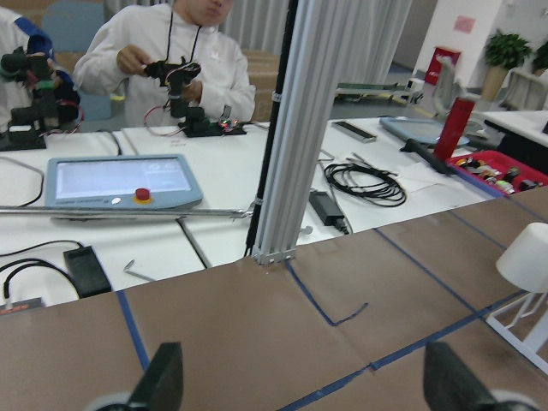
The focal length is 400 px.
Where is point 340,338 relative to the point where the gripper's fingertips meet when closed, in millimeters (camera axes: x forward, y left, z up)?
(377, -75, -121)

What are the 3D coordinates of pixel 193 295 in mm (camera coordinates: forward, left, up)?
(549, 115, -123)

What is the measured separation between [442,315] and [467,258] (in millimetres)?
193

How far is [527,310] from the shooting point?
25.94 inches

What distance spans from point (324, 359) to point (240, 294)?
5.72 inches

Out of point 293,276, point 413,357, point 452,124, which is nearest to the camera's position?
point 413,357

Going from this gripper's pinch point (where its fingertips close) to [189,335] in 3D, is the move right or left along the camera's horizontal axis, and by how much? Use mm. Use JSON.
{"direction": "left", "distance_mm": 120}

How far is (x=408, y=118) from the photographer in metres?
1.598

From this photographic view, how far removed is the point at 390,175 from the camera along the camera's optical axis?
118.7 cm

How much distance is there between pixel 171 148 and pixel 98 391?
75.0cm

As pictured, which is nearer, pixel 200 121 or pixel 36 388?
pixel 36 388

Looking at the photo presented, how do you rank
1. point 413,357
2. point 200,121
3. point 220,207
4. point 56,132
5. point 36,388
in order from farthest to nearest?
point 200,121 → point 56,132 → point 220,207 → point 413,357 → point 36,388

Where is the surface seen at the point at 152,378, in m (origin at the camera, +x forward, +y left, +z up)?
(0.118, 0.037, -0.051)

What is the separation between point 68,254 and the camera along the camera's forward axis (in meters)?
0.632

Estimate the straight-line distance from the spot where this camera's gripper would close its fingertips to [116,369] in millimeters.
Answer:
360

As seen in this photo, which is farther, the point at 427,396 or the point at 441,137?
the point at 441,137

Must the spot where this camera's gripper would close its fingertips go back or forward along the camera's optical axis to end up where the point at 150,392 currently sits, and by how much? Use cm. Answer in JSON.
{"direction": "back", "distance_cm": 4.9}

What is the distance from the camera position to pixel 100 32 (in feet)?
4.233

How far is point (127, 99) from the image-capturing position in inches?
48.13

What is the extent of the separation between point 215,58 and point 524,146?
5.110 feet

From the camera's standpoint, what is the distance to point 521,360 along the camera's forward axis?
0.564 m

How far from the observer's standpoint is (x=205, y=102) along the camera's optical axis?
136.4 cm

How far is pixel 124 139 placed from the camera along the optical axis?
1.064 meters

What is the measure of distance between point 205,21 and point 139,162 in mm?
713

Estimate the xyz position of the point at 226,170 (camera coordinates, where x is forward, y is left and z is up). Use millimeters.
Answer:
(1020, 128, 94)

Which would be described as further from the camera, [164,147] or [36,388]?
[164,147]

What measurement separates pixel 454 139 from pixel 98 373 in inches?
48.67
